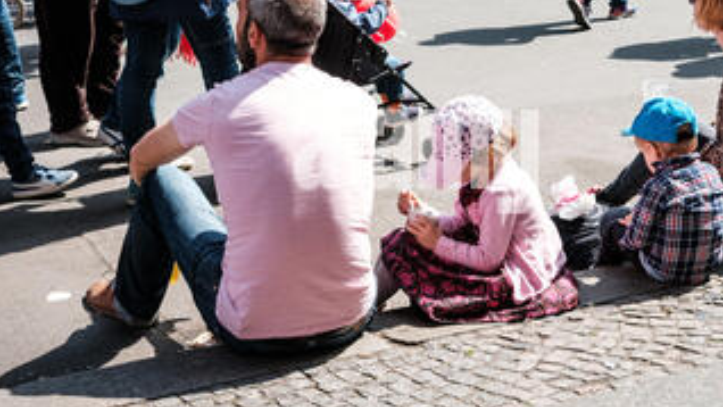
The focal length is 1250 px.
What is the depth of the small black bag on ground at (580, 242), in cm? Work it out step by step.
Endpoints: (597, 205), (573, 270)
Physical span ≈ 28.0 cm
Span in the image = sqrt((597 - 573)^2 + (270 - 205)^2) = 69 px
Distance from the camera = focal length * physical span / span in the image = 1250 * 28.0 / 69 = 507.2 cm
